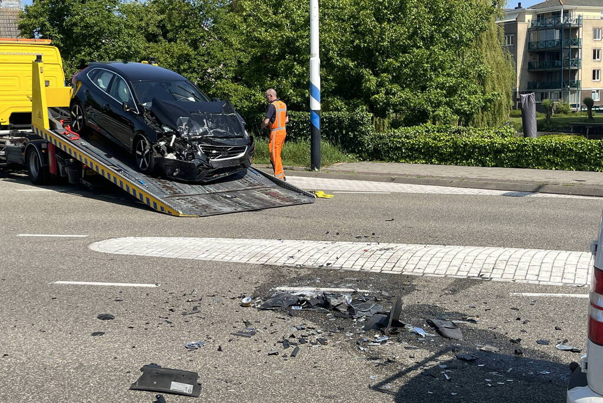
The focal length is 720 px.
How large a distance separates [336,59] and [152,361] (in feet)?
53.7

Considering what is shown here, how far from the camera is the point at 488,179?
1537cm

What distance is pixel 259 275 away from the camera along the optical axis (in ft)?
24.6

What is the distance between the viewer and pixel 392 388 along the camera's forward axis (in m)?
4.62

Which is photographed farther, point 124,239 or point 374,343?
point 124,239

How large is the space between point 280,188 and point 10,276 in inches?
243

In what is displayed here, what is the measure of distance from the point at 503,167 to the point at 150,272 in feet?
39.1

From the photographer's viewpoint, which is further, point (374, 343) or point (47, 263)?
point (47, 263)

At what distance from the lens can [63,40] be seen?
1023 inches

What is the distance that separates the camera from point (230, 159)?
1252cm

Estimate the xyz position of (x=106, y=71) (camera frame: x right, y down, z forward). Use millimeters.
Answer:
(-3641, -2420, 13492)

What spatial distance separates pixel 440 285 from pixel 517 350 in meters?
1.80

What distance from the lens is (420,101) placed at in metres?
20.5

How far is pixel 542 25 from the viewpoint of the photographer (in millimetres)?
77625

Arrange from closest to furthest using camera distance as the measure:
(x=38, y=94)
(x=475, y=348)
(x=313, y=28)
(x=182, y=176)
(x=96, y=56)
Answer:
(x=475, y=348) → (x=182, y=176) → (x=38, y=94) → (x=313, y=28) → (x=96, y=56)

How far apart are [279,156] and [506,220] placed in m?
5.41

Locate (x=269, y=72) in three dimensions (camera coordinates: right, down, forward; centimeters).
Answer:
(-100, -398, 2228)

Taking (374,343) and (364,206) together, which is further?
(364,206)

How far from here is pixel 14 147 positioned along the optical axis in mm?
15977

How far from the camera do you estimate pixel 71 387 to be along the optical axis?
4.69 meters

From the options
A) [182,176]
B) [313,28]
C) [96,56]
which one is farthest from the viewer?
[96,56]

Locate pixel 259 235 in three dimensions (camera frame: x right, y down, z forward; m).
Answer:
(-0.57, 0.45, 9.77)

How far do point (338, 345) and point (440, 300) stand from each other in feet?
4.75
